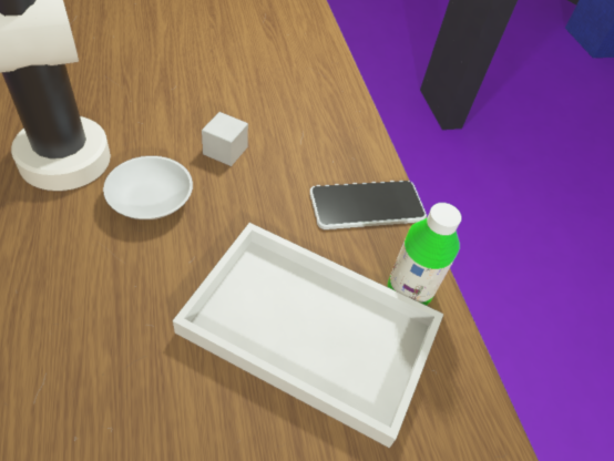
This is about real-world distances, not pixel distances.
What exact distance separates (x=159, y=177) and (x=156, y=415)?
304mm

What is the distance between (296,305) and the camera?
0.581 meters

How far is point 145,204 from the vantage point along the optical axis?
2.122 feet

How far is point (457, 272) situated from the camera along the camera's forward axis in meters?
1.603

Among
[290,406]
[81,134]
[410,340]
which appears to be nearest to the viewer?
[290,406]

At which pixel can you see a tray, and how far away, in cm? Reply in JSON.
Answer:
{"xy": [314, 330], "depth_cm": 56.4}

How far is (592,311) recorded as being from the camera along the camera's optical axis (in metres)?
1.564

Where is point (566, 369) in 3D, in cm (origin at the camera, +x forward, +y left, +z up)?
(143.4, -71.1, -38.0)

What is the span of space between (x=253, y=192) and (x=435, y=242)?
26.4cm

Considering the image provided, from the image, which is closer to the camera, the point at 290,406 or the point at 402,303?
the point at 290,406

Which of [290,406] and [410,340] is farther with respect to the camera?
[410,340]

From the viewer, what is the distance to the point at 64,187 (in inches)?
25.37

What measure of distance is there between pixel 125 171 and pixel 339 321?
326 mm

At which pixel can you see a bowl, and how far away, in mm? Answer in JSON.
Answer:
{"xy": [147, 187], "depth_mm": 664}

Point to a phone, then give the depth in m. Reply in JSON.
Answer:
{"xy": [366, 204], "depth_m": 0.681}

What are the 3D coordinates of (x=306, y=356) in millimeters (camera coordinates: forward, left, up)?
(545, 1, -130)

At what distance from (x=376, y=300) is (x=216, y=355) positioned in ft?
0.611

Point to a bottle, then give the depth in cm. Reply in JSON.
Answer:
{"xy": [427, 254], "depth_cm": 52.6}

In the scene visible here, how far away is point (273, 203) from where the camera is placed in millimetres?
676

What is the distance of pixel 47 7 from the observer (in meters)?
0.506

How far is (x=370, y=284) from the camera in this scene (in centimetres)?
58.3
